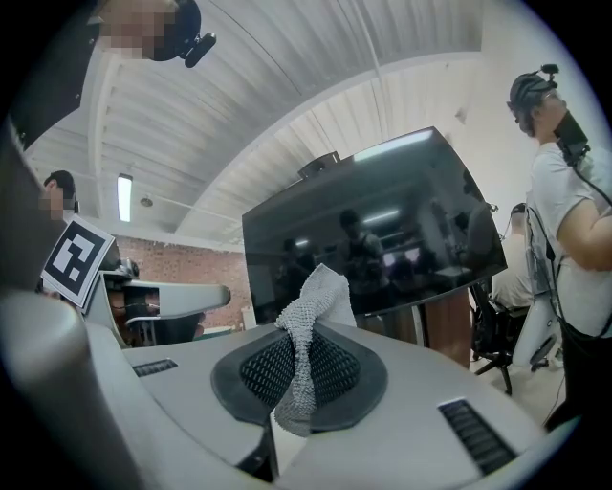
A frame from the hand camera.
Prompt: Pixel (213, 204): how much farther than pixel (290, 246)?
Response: 6.1 feet

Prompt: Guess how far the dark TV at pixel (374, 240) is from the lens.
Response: 1.9 feet

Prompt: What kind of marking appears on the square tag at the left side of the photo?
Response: The square tag bears a black-and-white, blocky fiducial-style pattern.

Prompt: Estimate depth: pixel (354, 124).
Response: 5.4 feet

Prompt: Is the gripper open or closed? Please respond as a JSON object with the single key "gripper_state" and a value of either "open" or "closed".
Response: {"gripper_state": "closed"}

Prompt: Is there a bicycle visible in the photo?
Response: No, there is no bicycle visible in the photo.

